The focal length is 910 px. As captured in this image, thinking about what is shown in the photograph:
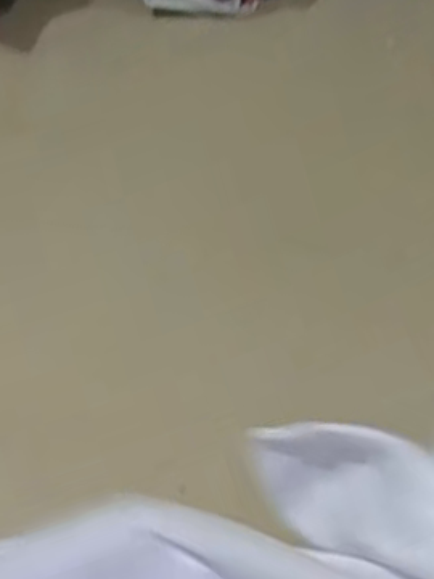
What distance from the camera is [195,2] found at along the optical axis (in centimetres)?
97.1

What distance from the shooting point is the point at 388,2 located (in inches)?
41.07

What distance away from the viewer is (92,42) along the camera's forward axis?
3.198 feet

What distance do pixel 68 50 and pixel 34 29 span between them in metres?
0.04

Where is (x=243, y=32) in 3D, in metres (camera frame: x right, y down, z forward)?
(0.029, -0.282, 1.013)

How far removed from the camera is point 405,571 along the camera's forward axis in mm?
274

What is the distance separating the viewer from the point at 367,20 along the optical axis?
1.04 m

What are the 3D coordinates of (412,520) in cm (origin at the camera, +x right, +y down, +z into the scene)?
(5.9, 7.0, 27.6)

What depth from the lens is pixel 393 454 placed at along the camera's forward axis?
28.9 cm

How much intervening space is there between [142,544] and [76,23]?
820 mm

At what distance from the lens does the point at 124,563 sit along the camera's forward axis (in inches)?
9.04

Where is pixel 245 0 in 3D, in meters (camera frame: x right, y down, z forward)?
(0.030, -0.309, 0.989)

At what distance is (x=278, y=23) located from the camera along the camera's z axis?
1.02 metres

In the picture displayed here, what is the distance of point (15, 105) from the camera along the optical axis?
95.2 cm
